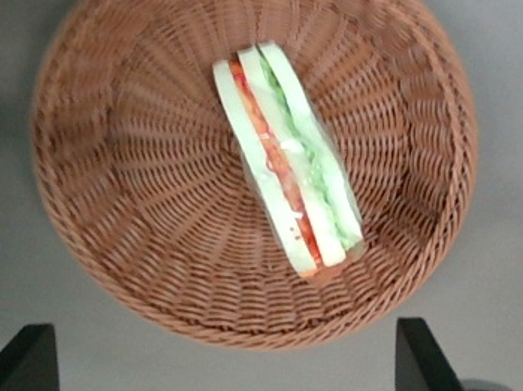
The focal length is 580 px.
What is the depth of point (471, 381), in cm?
49.9
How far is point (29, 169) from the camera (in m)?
0.446
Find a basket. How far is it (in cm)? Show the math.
Position in the image: (103, 218)
Opposite edges: (33, 139), (475, 139)
Size in the image = 475 − 33 = 442 px
Real size ≈ 28.9 cm
Depth = focal length × real size / size in the image = 580 × 28.9 / 442 = 37.9 cm
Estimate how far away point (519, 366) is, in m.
0.495
